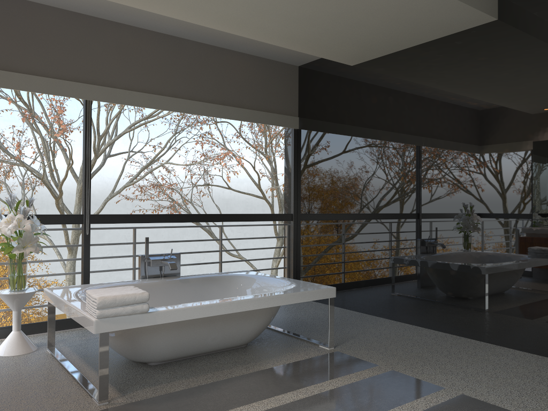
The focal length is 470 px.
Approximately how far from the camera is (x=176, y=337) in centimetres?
335

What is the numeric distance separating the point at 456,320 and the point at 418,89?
2.24m

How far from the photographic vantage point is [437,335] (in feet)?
14.2

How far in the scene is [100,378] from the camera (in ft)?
9.07

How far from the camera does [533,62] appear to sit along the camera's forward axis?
383cm

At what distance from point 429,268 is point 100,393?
313 centimetres

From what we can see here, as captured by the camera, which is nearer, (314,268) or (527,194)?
(527,194)

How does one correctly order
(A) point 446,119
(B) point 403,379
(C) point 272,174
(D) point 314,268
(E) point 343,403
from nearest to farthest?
(E) point 343,403, (B) point 403,379, (A) point 446,119, (D) point 314,268, (C) point 272,174

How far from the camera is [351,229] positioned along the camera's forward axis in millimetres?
5383

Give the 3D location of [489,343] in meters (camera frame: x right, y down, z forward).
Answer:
(1.85, 1.23, 4.08)

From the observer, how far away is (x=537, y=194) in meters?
3.79

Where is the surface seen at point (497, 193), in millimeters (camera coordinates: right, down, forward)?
(1907, -62, 4050)

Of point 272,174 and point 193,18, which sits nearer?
point 193,18

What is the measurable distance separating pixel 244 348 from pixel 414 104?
2.85 meters

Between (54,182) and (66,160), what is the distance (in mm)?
1460

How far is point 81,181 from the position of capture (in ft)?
54.7

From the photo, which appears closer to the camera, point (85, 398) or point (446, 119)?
point (85, 398)

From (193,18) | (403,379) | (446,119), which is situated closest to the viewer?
(403,379)

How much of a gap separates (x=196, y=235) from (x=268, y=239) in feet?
4.66

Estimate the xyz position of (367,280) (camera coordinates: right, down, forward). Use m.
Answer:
(1.03, 0.87, 5.18)

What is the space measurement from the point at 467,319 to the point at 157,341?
2.72m

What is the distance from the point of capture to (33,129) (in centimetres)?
1466

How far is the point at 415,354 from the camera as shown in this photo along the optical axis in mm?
3768
